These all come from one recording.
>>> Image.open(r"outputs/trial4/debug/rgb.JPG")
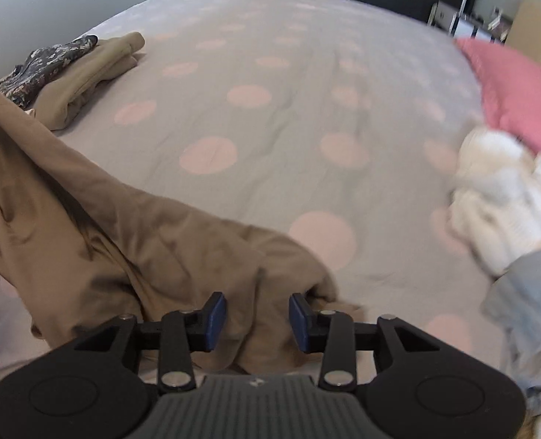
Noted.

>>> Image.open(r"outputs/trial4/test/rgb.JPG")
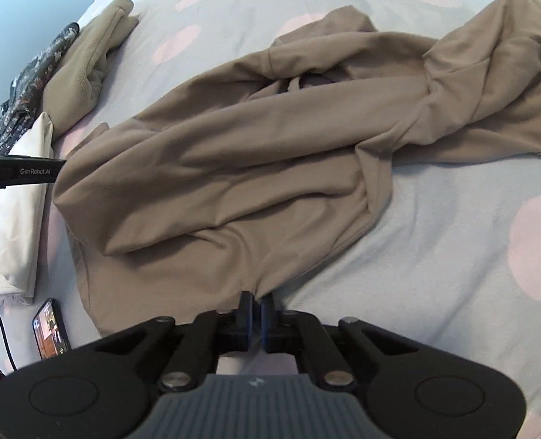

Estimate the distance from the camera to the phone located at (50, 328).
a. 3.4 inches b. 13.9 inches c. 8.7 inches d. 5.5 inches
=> c
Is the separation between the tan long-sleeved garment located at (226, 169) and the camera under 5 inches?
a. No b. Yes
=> a
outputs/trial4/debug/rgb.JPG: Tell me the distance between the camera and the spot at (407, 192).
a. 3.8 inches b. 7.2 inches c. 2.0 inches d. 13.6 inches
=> d
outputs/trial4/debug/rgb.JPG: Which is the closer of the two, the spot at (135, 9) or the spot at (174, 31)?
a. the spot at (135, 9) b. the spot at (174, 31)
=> b
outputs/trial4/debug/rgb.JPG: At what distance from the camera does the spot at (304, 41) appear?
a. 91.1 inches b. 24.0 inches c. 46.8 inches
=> b
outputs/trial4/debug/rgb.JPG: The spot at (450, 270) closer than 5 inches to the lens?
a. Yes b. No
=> b
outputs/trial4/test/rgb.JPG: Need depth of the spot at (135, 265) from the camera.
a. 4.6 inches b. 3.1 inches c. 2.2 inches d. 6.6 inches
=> d
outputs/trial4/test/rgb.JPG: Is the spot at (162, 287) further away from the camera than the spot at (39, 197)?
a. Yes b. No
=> b
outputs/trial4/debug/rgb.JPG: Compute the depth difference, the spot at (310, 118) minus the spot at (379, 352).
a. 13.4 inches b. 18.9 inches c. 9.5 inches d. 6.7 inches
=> a
